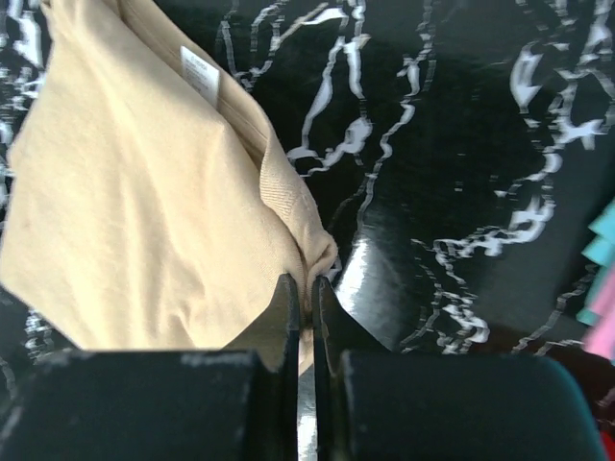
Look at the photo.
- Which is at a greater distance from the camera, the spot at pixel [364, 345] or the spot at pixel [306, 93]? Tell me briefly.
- The spot at pixel [306, 93], I'd say.
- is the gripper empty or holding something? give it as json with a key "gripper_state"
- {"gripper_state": "holding something"}
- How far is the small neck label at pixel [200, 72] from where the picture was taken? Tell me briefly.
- The small neck label at pixel [200, 72] sits about 7.7 in away.
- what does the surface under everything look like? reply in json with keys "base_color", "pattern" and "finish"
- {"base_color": "black", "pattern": "white marble-like veins", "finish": "glossy"}
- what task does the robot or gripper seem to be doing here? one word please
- folding
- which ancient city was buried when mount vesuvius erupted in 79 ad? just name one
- pompeii
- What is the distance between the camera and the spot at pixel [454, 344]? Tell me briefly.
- It's about 9.3 in away.
